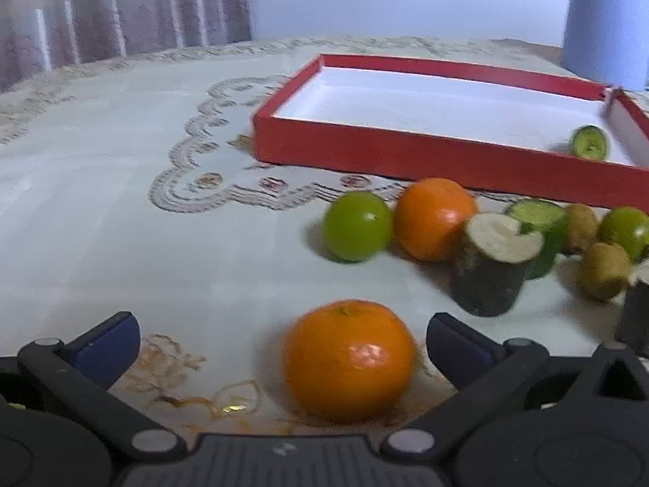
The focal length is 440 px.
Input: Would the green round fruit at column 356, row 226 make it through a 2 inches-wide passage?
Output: yes
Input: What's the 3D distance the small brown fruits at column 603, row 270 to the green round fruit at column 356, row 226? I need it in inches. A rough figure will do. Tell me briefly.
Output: About 5 inches apart.
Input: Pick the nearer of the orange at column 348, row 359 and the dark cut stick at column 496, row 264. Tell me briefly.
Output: The orange, I think.
